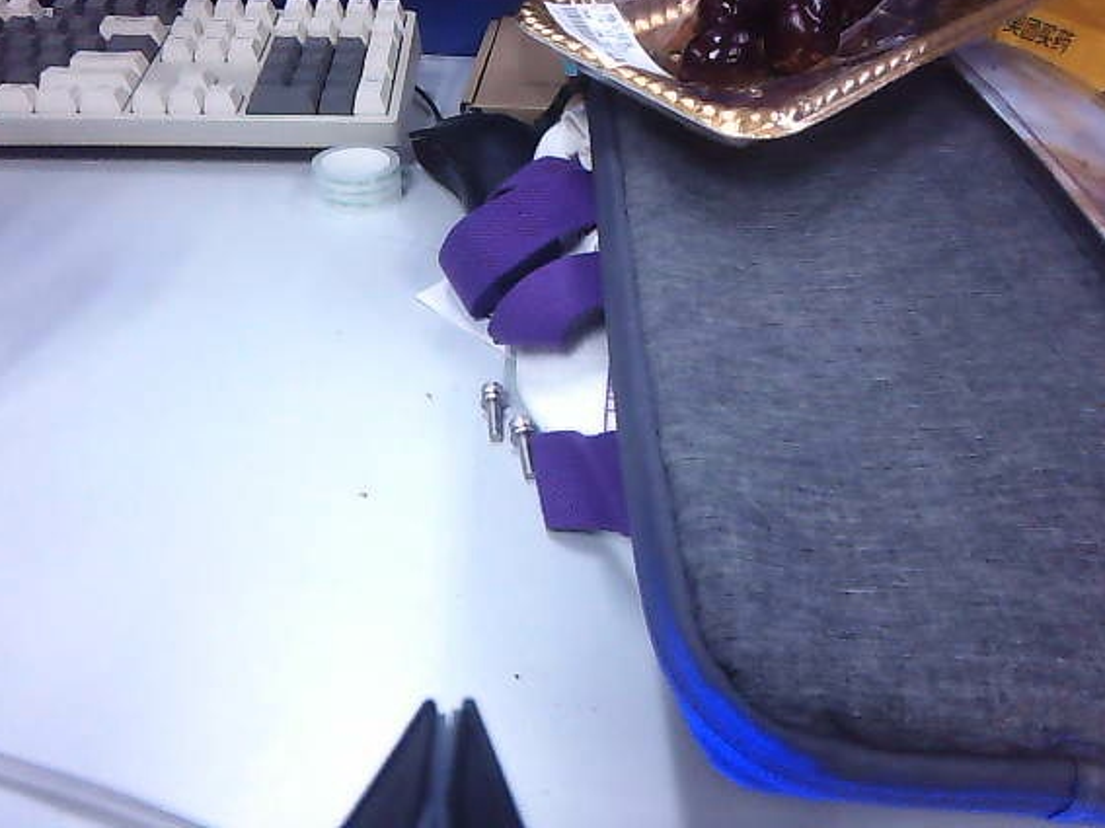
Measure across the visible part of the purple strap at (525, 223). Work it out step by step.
True size ≈ 7.3 cm
Edges: (454, 285), (585, 172)
Size in the image = sqrt((585 - 454)^2 + (285 - 172)^2) = 173 px
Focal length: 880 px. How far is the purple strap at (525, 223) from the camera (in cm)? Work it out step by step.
Distance = focal length * true size / size in the image = 880 * 7.3 / 173 = 37.1 cm
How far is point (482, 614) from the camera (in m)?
0.260
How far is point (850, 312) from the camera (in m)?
0.268
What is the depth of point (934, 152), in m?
0.337
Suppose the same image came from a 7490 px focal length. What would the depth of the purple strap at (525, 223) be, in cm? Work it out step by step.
Distance = focal length * true size / size in the image = 7490 * 7.3 / 173 = 316.1 cm
